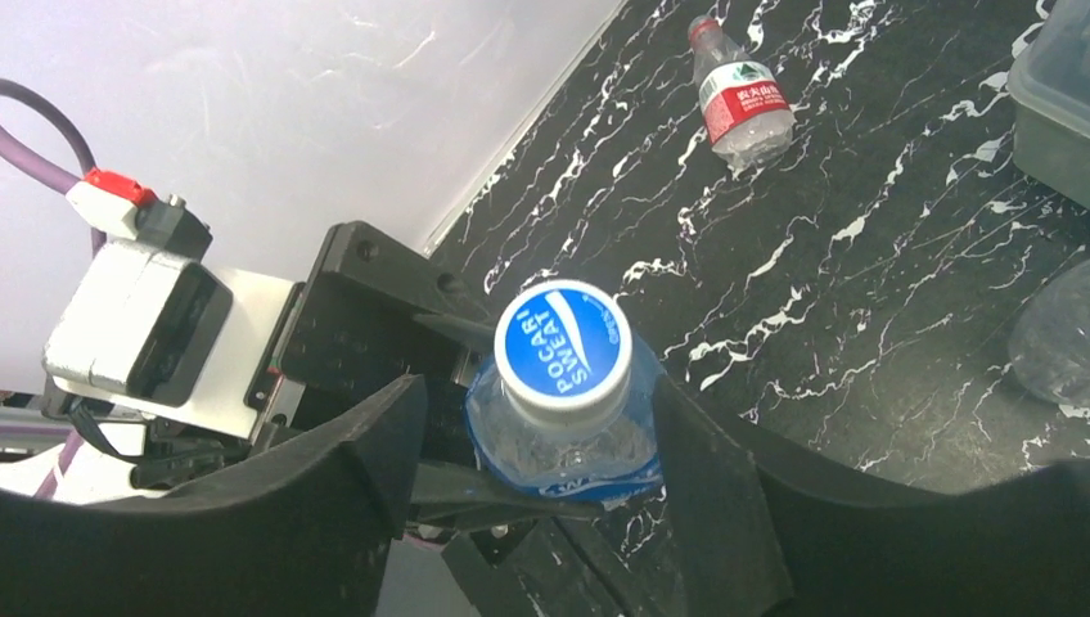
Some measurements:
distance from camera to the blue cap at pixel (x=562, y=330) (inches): 4.6
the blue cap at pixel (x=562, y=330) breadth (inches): 1.1
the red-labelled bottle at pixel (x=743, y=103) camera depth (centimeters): 49.4
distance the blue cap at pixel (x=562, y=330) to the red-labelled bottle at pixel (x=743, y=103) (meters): 0.456
